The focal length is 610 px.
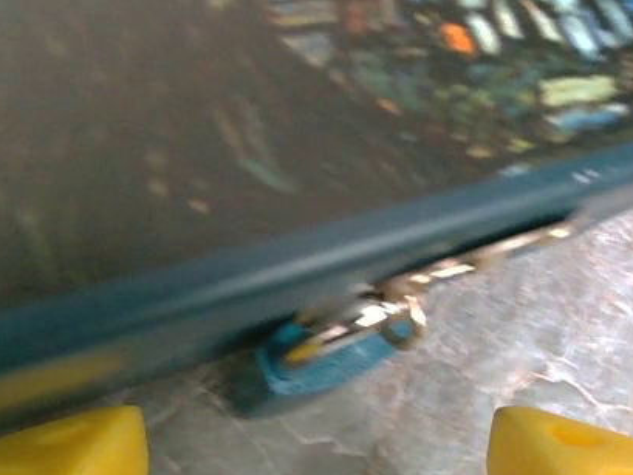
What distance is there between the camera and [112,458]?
0.081m

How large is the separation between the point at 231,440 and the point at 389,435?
0.029 metres

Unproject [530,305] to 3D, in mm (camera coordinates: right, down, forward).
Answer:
(46, 15, 133)

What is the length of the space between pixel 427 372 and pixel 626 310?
0.054 m

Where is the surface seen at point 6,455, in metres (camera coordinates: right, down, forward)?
(-0.038, 0.027, 0.075)

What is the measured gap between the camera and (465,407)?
120 mm

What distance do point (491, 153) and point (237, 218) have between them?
2.1 cm

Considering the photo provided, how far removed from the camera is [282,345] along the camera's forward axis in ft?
0.272

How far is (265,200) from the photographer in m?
0.037

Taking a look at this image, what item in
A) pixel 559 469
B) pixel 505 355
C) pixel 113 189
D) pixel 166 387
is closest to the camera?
pixel 113 189

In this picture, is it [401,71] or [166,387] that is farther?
[166,387]

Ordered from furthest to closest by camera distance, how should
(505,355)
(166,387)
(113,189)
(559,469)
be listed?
(505,355), (166,387), (559,469), (113,189)

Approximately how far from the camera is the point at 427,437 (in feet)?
0.380

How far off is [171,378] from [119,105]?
0.251 feet

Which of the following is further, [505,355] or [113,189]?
[505,355]

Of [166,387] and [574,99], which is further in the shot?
[166,387]

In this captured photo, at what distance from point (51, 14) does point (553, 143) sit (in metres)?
0.037

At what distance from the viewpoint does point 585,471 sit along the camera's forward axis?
7.1 centimetres

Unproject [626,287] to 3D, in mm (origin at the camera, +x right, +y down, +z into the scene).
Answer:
(72, 11, 143)

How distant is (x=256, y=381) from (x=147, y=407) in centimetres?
1.9

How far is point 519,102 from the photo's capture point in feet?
0.157

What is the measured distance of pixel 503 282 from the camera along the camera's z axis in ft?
0.434

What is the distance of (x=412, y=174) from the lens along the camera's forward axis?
42 mm
